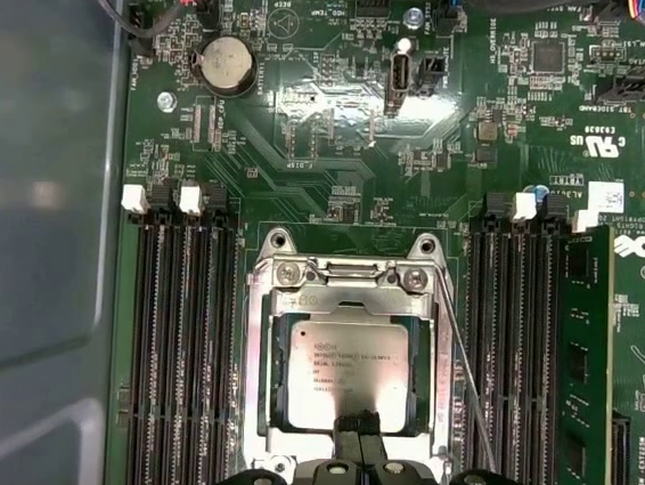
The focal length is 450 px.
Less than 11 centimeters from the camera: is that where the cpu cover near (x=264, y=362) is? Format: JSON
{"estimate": false}
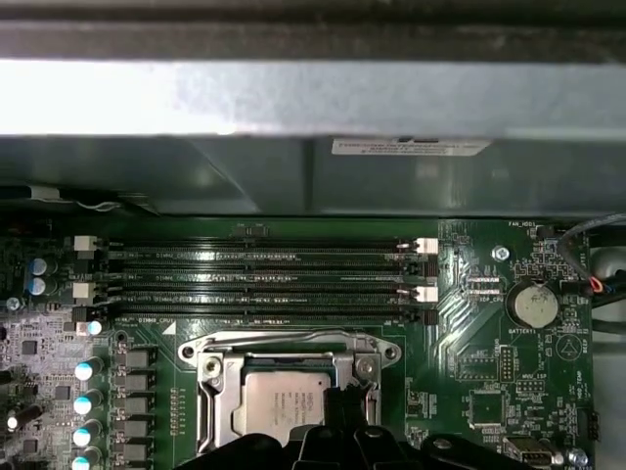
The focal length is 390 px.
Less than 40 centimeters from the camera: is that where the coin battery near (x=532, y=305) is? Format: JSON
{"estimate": true}
